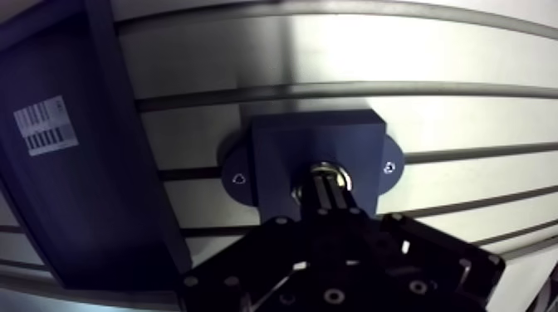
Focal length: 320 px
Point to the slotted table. [464, 65]
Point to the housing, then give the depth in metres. [290, 149], 0.17 meters
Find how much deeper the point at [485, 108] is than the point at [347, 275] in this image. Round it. Roughly 0.09 meters
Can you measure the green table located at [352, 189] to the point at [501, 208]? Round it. Not found
